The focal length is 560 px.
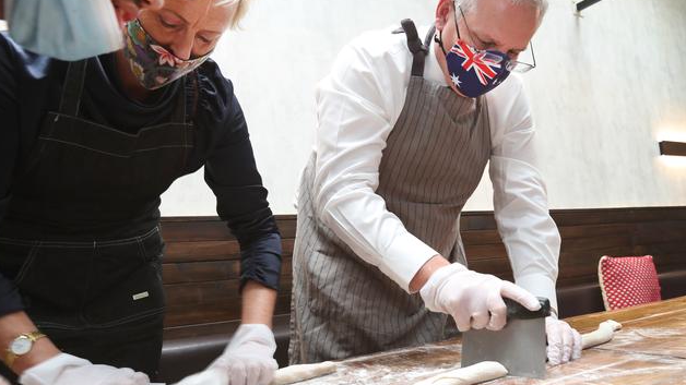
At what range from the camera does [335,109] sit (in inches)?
53.2

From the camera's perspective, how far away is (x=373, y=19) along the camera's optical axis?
3.66 metres

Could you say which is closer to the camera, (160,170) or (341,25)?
(160,170)

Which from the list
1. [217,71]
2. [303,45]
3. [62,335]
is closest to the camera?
[62,335]

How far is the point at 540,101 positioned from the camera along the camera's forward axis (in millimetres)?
4542

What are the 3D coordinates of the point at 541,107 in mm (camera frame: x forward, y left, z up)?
(4542, -1622, 697)

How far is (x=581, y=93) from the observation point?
4882 mm

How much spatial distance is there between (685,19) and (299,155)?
17.2 ft

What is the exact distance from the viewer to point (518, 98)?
1.60m

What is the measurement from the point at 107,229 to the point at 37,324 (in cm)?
21

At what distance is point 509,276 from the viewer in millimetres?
3967

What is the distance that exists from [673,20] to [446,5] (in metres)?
5.79

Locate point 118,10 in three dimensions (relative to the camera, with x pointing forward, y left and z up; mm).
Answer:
(701, 284, 231)

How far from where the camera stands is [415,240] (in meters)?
1.23

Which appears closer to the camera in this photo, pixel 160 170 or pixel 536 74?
pixel 160 170

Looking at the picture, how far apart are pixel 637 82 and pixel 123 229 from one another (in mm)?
5573

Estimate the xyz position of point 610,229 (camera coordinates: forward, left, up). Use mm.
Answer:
(4653, -2238, -311)

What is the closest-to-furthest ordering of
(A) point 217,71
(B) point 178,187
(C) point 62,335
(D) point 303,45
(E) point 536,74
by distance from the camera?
(C) point 62,335 → (A) point 217,71 → (B) point 178,187 → (D) point 303,45 → (E) point 536,74

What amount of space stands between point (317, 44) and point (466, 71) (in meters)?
2.14

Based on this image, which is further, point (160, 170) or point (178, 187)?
point (178, 187)

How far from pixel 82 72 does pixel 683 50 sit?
21.9ft

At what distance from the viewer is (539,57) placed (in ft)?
15.0

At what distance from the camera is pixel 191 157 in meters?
1.19
